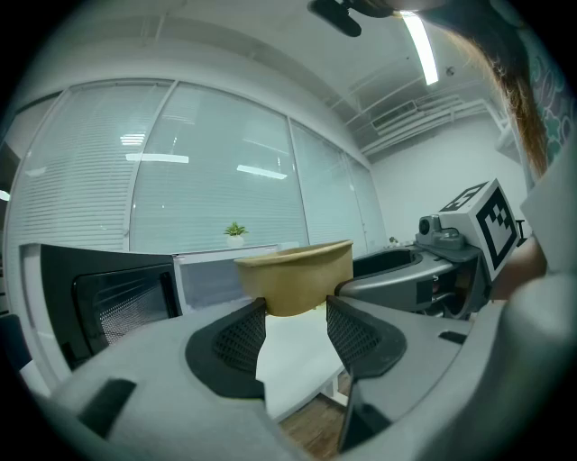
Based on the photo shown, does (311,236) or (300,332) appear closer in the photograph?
(300,332)

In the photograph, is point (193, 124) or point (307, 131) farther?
point (307, 131)

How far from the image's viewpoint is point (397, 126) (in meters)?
1.703

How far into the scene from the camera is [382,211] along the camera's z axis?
2431mm

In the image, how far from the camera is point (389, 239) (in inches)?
79.60

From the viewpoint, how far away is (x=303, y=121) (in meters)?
1.329

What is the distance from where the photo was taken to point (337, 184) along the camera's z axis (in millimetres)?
1496

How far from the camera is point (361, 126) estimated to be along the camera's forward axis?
7.350 feet

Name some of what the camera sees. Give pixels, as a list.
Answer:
- container (293, 275)

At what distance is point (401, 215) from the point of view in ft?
7.132

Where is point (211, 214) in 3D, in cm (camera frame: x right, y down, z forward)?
(-42.1, -8.5, 64.9)

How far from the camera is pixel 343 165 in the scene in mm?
1712

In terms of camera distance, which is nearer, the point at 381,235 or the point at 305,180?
the point at 305,180

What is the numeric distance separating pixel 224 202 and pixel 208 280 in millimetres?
417

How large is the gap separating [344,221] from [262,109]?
139.5 centimetres

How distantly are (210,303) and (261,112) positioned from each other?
1457 millimetres

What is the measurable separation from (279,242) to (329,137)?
1672 millimetres

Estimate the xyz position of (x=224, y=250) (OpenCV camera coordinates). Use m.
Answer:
(-0.203, 0.060, 0.387)
